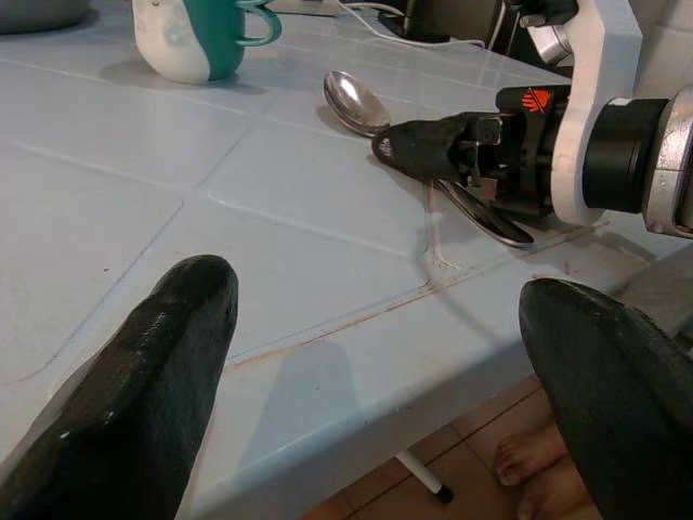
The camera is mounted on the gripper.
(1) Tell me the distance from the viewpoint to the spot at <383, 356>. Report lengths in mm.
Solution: 158 mm
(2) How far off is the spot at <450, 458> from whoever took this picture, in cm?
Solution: 89.1 cm
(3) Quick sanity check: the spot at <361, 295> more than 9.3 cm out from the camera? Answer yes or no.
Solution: Yes
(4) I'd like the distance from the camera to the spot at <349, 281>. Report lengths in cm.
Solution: 18.8 cm
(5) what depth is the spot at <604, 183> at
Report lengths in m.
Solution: 0.177 m
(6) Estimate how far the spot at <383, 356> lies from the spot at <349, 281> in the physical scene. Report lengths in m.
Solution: 0.041 m
